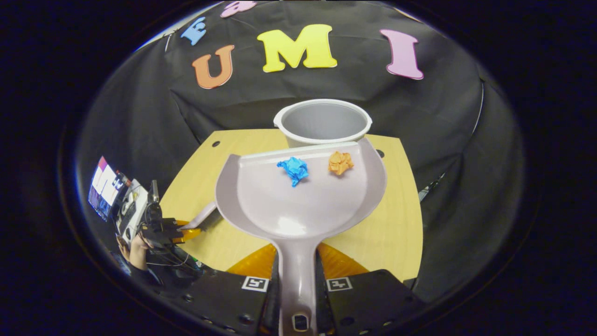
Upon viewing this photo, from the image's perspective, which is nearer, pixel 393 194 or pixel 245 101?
pixel 393 194

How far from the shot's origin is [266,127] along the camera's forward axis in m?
0.812

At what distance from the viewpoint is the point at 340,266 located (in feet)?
0.274

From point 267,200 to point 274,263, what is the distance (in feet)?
0.303

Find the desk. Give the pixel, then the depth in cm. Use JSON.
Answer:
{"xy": [391, 219], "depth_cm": 36.4}

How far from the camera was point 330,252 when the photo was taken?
105mm

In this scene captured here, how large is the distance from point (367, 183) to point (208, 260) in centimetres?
50.9

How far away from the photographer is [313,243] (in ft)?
0.368

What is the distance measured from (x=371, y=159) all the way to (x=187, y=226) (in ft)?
1.768

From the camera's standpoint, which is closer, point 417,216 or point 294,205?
point 294,205

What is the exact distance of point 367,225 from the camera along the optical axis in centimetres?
36.7

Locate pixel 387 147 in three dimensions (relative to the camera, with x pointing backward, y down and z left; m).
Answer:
(-0.578, -0.121, -0.394)

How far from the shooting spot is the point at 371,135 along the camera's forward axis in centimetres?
65.0

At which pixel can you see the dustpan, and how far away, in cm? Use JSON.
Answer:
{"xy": [298, 205], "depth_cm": 16.3}

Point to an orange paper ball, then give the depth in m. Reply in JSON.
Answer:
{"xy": [340, 162], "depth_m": 0.179}

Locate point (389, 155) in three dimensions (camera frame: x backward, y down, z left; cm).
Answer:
(-54.2, -7.6, -37.7)

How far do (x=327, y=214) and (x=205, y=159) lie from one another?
2.442 feet

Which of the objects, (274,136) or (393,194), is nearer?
(393,194)

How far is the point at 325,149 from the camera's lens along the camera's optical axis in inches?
7.98

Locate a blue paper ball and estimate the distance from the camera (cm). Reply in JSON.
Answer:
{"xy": [293, 169], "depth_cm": 18.3}

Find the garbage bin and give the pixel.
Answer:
(322, 120)

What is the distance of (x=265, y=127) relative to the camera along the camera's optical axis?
81.4 cm
